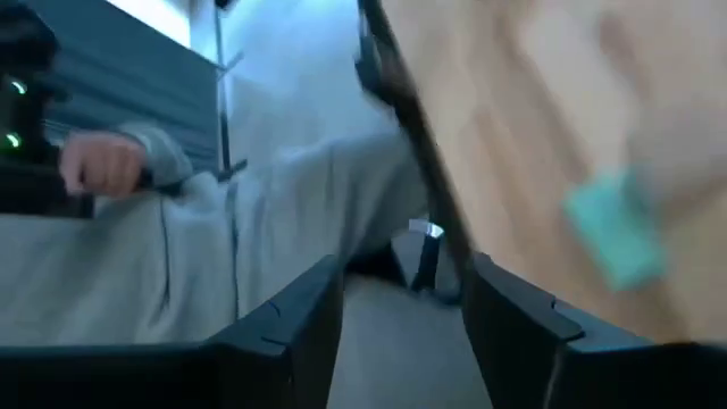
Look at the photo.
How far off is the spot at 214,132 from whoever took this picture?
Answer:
I'd say 232.9 cm.
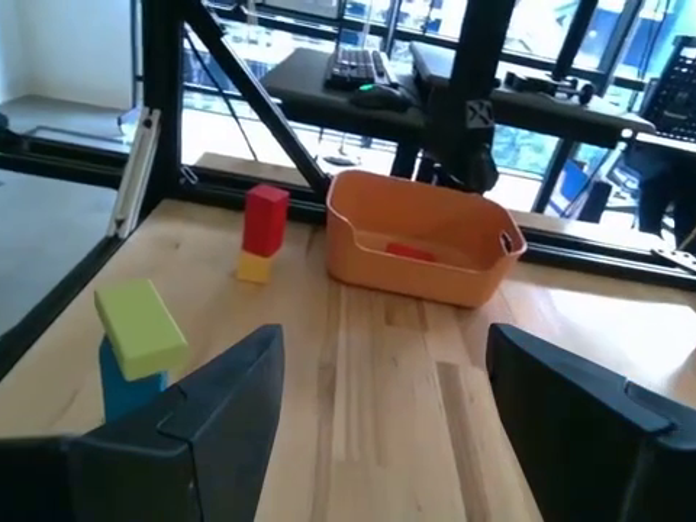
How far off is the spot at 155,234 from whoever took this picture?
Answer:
I'd say 51.0 cm.
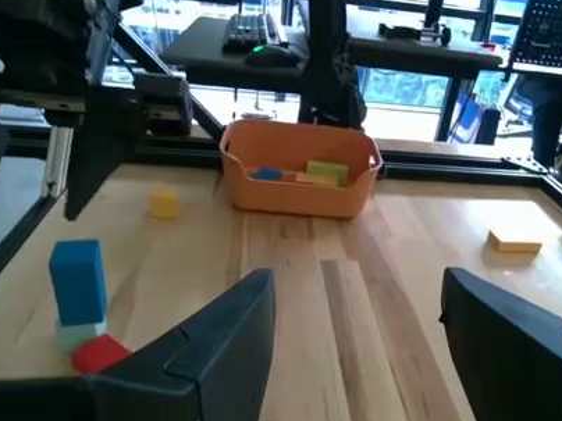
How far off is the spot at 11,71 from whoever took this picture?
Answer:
I'd say 29.8 cm.
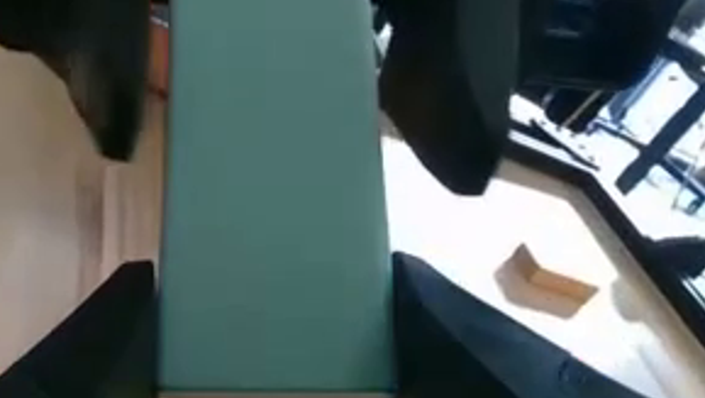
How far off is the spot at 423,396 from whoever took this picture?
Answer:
I'd say 8.9 cm.
